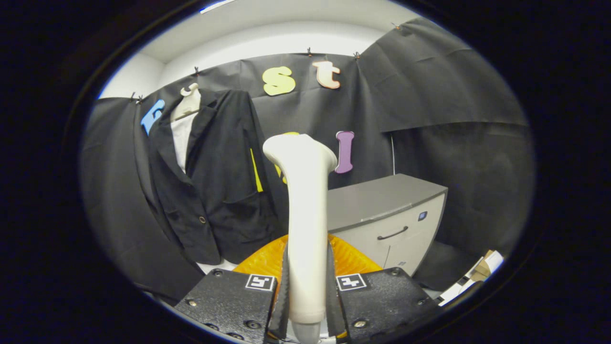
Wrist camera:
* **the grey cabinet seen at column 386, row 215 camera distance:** 37.0 cm
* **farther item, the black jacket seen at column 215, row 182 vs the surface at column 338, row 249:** The black jacket seen at column 215, row 182
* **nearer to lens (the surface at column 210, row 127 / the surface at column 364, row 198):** The surface at column 210, row 127
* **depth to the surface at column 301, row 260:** 9.5 cm
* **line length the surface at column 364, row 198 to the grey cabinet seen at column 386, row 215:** 13.5 cm
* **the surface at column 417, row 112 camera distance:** 55.8 cm
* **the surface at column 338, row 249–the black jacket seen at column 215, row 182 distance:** 37.1 cm
